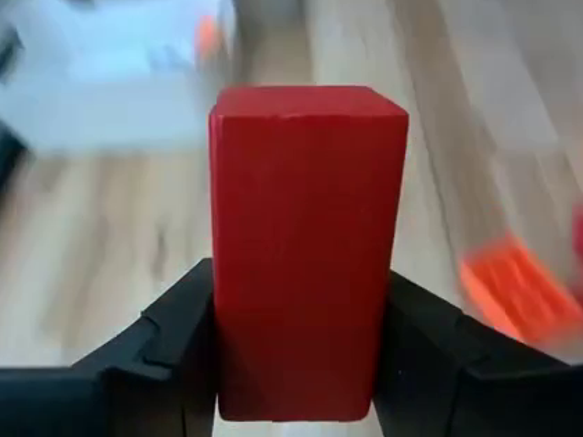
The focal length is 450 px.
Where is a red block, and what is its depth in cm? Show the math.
Pixel: (301, 249)
Endpoints: (213, 253), (390, 253)
Span in the image = 390 - 213 = 177 px
Actual span: about 3.0 cm
Distance = focal length * actual span / span in the image = 450 * 3.0 / 177 = 7.6 cm
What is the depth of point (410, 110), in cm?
32.1
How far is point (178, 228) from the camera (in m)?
0.305
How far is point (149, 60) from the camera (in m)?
0.429
